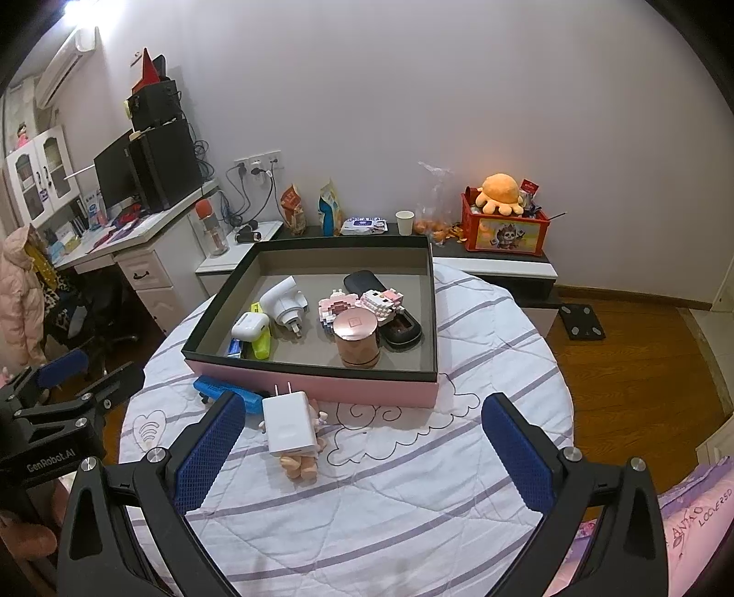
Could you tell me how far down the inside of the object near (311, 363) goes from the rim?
~5 cm

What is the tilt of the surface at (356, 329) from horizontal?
~4°

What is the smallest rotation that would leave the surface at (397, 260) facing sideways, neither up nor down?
~17°

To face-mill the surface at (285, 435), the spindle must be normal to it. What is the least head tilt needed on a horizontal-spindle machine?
~82°

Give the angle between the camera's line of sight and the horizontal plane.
~41°

